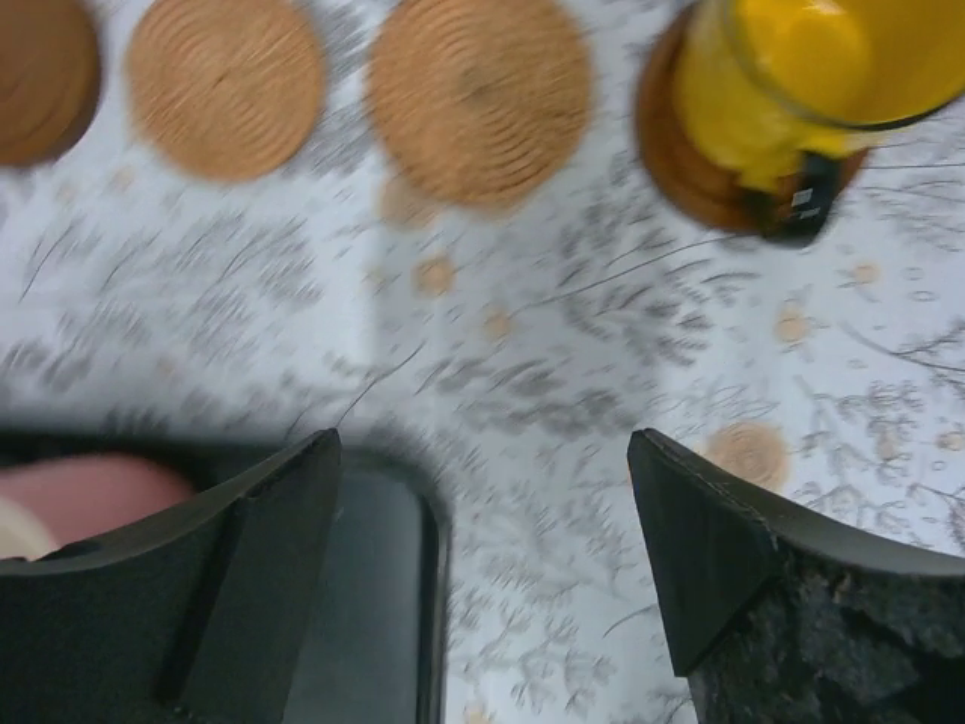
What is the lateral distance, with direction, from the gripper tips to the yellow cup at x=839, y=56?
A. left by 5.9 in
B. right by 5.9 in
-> B.
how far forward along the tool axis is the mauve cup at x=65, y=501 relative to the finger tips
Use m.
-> 0.020 m
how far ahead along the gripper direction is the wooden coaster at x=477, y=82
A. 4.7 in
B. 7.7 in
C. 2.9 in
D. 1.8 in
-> B.
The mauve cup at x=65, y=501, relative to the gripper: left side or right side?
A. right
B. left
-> B.
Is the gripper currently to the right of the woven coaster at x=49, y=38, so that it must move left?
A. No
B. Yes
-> B.
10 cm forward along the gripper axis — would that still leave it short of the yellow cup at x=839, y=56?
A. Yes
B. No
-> A.
